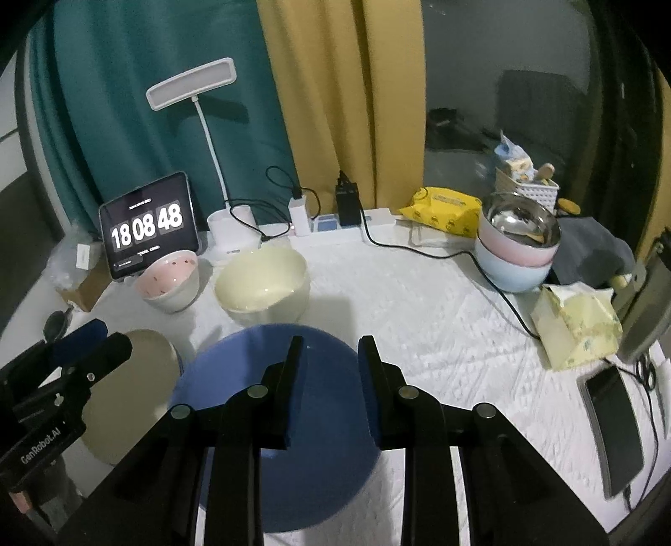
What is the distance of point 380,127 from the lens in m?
0.355

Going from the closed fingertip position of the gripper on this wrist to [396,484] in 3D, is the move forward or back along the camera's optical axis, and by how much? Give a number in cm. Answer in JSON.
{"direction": "forward", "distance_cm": 3.0}

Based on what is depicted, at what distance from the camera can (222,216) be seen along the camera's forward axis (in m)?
0.445

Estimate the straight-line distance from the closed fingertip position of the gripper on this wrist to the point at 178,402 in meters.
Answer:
0.146

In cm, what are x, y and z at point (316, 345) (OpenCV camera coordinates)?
(-1.4, 6.0, 20.8)

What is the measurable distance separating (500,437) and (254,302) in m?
0.344

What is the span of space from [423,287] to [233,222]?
13.49 inches

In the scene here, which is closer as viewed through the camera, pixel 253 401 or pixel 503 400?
pixel 253 401

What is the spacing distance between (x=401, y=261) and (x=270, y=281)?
0.199 meters

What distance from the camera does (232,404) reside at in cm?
6.9

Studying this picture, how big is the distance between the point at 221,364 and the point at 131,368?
19.6cm

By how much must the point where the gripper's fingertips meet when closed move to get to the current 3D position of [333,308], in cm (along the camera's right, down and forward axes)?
(0.0, 0.9, 20.6)

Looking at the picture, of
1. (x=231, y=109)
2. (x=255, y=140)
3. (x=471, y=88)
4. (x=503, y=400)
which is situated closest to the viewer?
(x=503, y=400)

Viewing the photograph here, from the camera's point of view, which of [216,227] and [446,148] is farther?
[446,148]

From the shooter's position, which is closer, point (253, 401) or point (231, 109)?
point (253, 401)

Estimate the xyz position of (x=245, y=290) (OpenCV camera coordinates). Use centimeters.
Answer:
(-12.2, 2.4, 34.4)

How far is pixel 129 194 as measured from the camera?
0.410 meters

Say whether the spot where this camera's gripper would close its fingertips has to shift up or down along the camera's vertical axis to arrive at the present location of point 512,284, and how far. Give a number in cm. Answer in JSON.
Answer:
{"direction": "up", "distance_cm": 2.2}

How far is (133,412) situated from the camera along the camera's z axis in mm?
213

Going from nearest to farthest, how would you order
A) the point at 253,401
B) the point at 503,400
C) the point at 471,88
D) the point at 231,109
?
the point at 253,401, the point at 503,400, the point at 231,109, the point at 471,88

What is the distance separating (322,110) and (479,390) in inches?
16.65

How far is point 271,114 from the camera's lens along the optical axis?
16.11 inches

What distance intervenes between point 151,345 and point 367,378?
0.322 metres

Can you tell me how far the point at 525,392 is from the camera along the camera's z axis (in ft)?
0.627

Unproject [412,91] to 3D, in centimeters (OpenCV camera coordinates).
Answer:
(12.2, -28.0, 31.2)

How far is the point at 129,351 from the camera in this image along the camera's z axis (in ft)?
0.395

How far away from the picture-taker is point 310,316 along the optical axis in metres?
0.329
